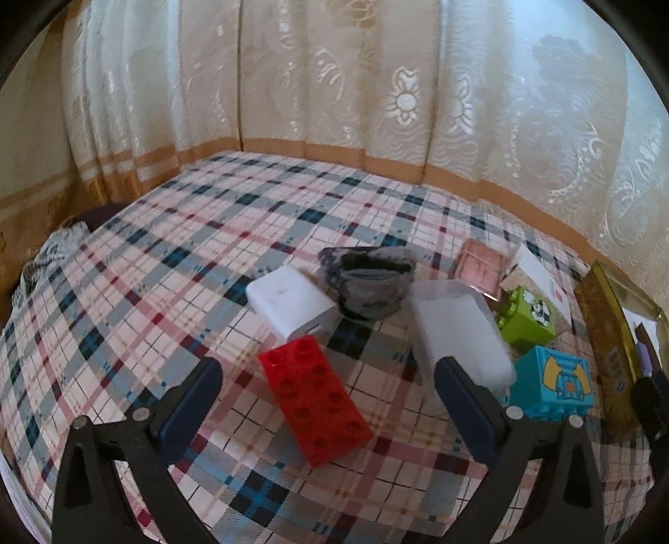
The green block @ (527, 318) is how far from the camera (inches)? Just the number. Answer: 5.2
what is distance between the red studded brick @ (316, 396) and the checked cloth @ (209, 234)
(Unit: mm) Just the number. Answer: 183
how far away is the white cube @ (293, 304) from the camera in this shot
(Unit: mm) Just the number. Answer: 144
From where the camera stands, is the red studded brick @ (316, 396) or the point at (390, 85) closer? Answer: red studded brick @ (316, 396)
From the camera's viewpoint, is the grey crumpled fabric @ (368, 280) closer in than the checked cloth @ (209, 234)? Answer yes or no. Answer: yes
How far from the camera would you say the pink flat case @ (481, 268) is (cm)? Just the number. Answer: 18.4
